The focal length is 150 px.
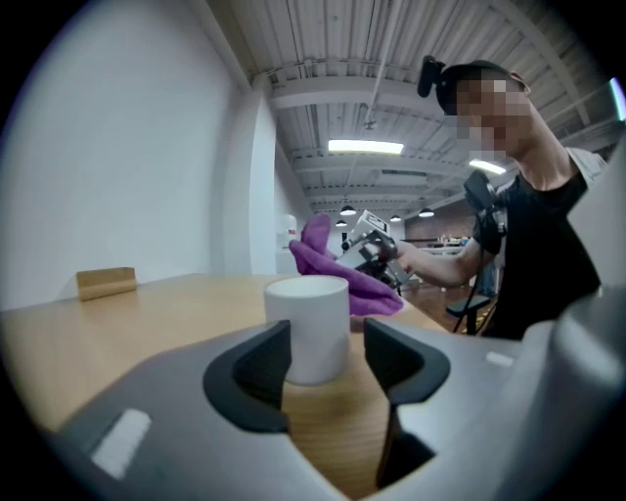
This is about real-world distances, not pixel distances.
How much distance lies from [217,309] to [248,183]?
990 mm

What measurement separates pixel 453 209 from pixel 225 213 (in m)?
5.616

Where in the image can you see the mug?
(308, 328)

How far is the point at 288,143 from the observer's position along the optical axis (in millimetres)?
2391

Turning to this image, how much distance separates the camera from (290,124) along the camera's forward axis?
6.351ft

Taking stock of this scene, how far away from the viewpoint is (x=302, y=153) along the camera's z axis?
2.708 meters

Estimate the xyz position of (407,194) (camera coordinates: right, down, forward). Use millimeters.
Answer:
(2648, -1674, 4012)

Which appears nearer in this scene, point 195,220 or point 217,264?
point 195,220

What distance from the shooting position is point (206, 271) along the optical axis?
843 mm

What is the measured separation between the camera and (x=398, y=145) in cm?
169.3

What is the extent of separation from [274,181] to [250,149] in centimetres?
119.7

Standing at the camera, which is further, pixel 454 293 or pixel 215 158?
pixel 454 293

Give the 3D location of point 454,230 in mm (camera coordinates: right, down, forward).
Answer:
(3916, -538, 3458)

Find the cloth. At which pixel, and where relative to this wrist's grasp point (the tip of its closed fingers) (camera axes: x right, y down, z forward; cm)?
(337, 271), offset (1.3, -2.5, 7.0)

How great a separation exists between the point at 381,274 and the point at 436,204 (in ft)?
18.629

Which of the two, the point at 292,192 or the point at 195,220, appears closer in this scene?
the point at 195,220

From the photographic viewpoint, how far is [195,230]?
75.5 centimetres

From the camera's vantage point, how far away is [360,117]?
180.3cm

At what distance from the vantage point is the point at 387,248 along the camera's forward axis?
0.245 metres
